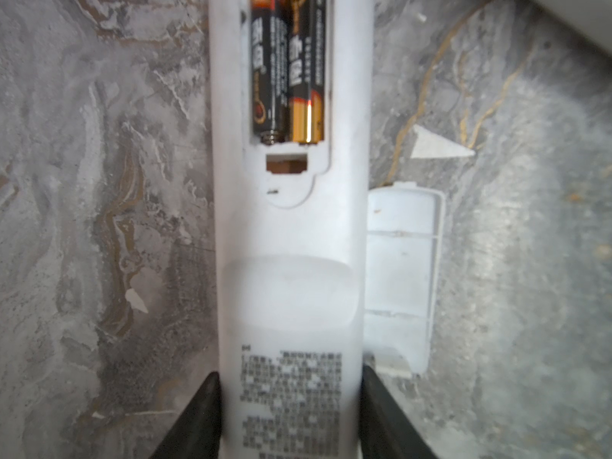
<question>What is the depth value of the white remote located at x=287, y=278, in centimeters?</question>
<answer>7.6cm</answer>
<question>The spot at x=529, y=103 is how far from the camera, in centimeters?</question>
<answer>8.3cm</answer>
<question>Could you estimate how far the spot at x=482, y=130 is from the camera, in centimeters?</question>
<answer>8.6cm</answer>
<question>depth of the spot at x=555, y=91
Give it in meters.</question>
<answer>0.082m</answer>
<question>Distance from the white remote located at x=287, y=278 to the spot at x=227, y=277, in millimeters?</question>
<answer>19mm</answer>
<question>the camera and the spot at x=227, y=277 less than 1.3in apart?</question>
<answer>no</answer>
